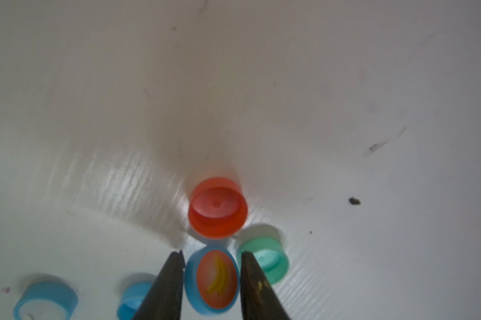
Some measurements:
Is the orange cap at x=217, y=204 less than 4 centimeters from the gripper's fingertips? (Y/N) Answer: Y
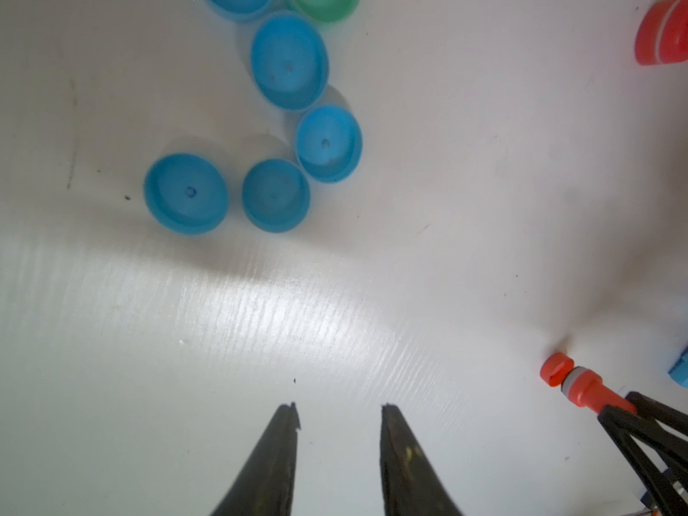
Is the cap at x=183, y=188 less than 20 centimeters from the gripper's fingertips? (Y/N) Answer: Y
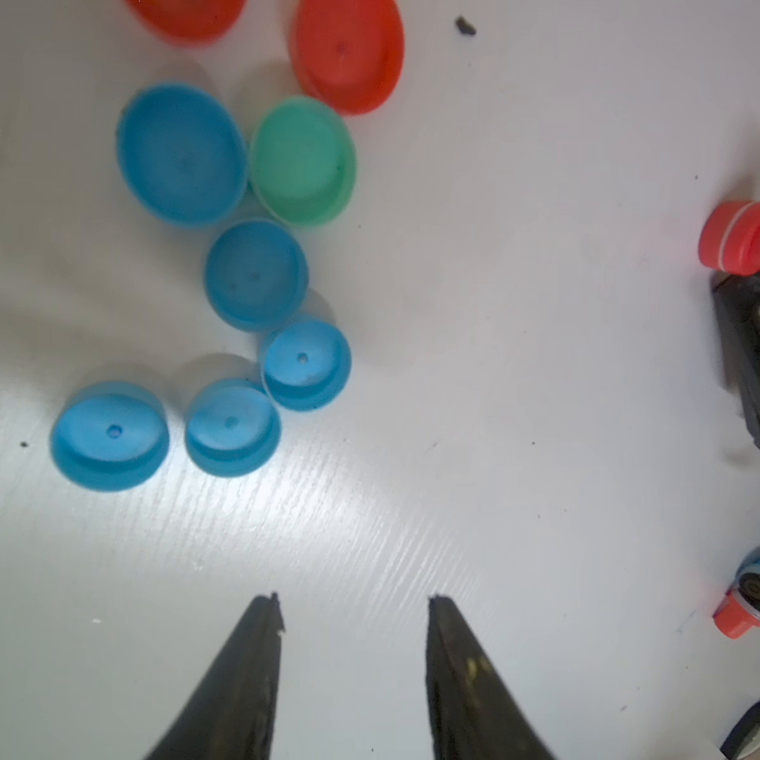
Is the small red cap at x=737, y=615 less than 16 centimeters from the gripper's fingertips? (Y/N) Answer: N
